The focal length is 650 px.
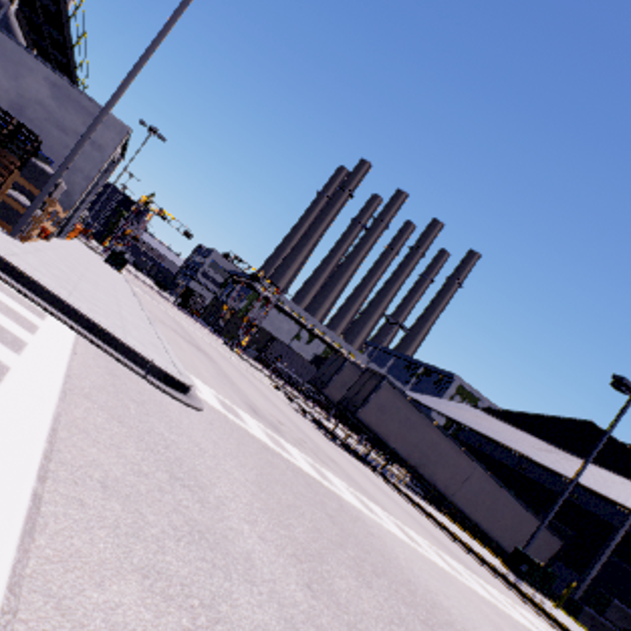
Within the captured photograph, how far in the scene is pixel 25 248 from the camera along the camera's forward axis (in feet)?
44.0

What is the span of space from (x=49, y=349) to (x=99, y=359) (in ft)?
5.80

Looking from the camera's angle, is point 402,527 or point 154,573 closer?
point 154,573

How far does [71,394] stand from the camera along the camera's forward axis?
625cm

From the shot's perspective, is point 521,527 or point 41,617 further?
point 521,527

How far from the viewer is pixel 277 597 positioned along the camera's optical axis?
515 centimetres

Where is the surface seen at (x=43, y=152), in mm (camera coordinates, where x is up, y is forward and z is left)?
(5719, 21004, 9555)

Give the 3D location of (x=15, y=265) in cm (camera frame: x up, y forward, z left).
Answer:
(82, 975, 490)

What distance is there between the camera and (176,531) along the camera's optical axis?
15.9 feet

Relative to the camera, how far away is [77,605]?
292 cm

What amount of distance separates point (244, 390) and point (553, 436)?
29676 millimetres

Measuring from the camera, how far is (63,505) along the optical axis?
12.4 ft

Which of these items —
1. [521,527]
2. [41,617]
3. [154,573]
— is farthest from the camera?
[521,527]

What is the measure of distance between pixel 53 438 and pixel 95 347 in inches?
211

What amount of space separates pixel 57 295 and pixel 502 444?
35.4m

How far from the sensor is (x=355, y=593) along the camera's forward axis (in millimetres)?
7171

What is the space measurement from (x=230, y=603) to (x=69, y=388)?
10.2ft

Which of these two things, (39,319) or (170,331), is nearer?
(39,319)

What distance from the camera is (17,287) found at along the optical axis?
9.43 m

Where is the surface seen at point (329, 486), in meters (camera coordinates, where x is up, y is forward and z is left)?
(-3.77, 14.73, -0.16)

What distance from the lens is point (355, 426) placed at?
139 ft

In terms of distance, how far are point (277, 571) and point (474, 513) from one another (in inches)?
1422

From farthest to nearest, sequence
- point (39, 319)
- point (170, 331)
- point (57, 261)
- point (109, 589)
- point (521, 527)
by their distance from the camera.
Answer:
point (521, 527)
point (170, 331)
point (57, 261)
point (39, 319)
point (109, 589)
